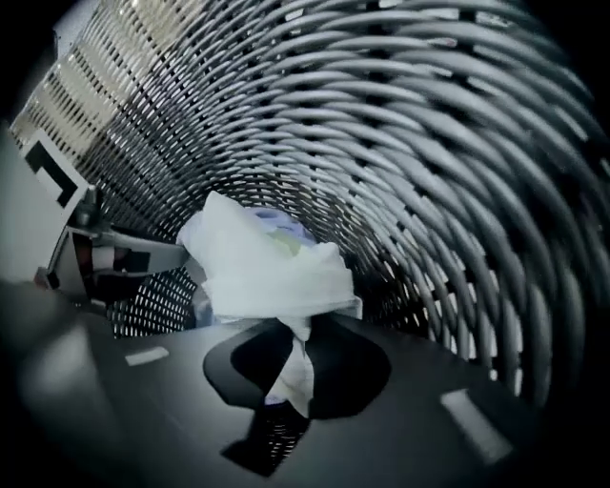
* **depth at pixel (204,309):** 19.3 centimetres.
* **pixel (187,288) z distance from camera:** 19.7 centimetres.
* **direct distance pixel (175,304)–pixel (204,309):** 5.0 centimetres.
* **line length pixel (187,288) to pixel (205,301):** 4.2 centimetres.
